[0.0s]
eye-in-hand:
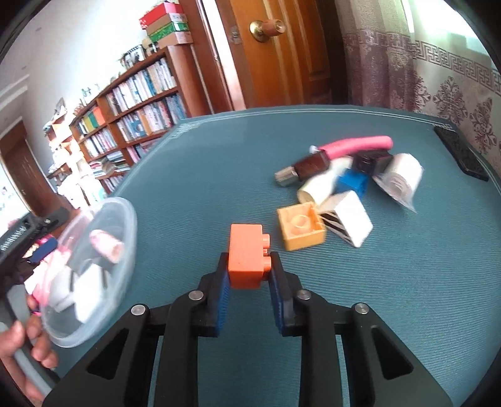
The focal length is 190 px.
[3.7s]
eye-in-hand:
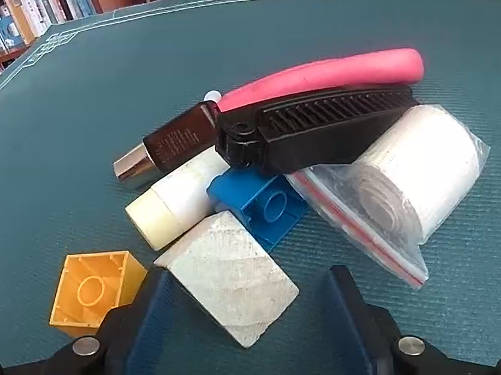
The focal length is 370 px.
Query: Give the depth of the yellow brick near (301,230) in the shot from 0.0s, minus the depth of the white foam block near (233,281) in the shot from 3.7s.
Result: 2.5cm
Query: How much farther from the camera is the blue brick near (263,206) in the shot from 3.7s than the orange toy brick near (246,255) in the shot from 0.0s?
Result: 2.3cm
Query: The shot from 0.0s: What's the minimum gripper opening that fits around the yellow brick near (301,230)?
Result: 3.3cm
